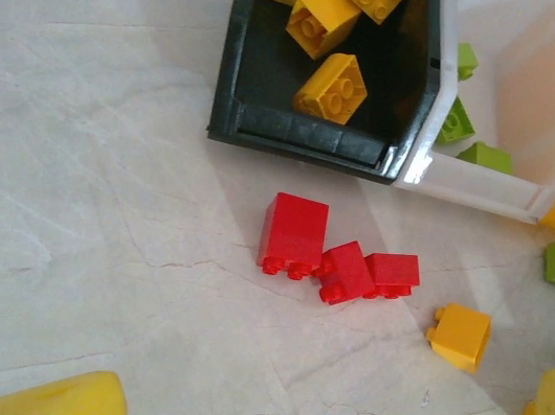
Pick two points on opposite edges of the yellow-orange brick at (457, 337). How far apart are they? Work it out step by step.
Actual size ≈ 3.8 cm
Opposite edges: (448, 361), (469, 308)
Size in the image = √((469 - 448)² + (361 - 308)²) = 57 px
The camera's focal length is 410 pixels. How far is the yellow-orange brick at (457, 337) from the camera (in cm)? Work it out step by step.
Depth = focal length × actual size / size in the image = 410 × 3.8 / 57 = 27.3 cm
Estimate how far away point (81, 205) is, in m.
0.23
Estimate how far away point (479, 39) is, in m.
0.36
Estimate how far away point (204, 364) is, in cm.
22.8
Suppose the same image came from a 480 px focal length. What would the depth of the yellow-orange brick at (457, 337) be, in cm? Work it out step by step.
Depth = focal length × actual size / size in the image = 480 × 3.8 / 57 = 32.0 cm
